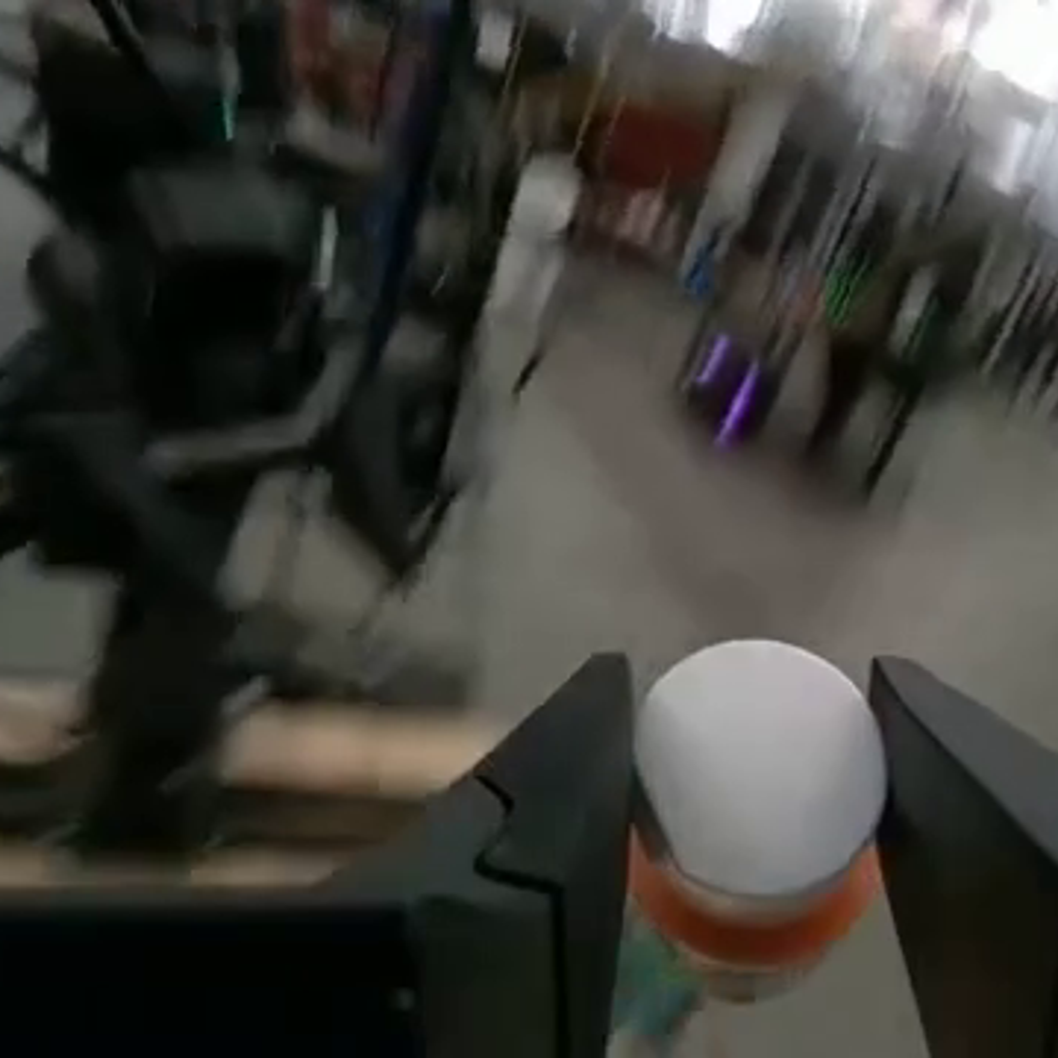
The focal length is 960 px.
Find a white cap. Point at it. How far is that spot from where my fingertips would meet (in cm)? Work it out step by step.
Where the fingertips would meet: at (754, 698), depth ≈ 10.9 cm
White cap: at (756, 724), depth ≈ 9.5 cm
Forward = object depth − fingertip depth = 9.5 − 10.9 = -1.4 cm
Right of the fingertips ≈ -0.1 cm
Down from the fingertips ≈ 0.0 cm
Total distance = √(forward² + right² + down²) = √((-1.4)² + (-0.1)² + 0.0²) = 1.4 cm
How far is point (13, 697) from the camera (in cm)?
81.1
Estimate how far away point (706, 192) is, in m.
4.665
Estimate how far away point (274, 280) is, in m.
0.320
